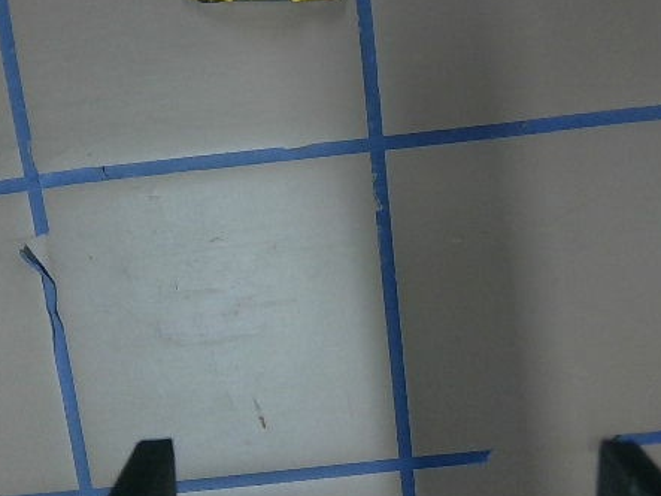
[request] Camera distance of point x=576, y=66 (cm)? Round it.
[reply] Around 46 cm
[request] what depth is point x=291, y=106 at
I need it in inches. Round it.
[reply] Around 18 in
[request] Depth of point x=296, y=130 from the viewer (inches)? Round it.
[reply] Around 19 in
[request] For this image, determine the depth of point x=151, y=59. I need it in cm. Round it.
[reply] Around 46 cm
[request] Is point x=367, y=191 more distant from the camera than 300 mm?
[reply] Yes
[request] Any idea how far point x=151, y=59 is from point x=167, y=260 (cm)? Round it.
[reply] Around 14 cm
